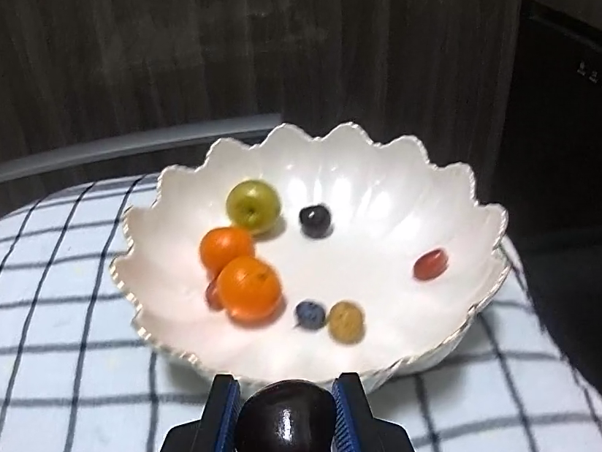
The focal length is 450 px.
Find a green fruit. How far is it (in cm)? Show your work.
Pixel: (252, 203)
Edges: (226, 207), (280, 207)
Span in pixels = 280 - 226 = 54 px
Real span: about 4.6 cm
Depth = focal length * real span / span in pixels = 450 * 4.6 / 54 = 38.3 cm
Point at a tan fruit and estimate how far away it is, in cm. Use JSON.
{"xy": [345, 322], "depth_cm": 30.0}
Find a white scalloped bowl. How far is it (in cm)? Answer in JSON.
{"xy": [469, 206], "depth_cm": 33.5}
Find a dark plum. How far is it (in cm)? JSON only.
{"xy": [285, 443], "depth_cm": 10.3}
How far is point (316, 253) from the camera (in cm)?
38.2
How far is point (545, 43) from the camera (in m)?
0.537
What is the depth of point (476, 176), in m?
0.842
